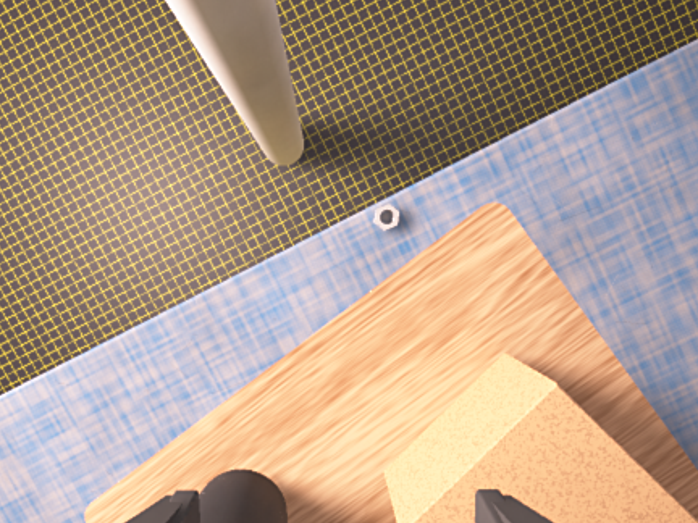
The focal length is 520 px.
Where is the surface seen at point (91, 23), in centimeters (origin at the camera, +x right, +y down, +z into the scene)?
(-55.2, -50.4, 112.4)

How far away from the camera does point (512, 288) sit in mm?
309

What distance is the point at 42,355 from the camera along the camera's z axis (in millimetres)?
1133

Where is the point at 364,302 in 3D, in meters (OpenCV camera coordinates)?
(0.009, 0.025, 0.305)

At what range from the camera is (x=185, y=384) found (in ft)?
0.988

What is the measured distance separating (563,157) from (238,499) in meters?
0.260

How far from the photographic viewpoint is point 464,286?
1.008 ft

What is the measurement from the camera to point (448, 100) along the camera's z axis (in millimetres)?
1163

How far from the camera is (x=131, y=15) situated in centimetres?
112.8

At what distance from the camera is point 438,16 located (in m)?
1.158

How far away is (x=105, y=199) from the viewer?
1133 mm
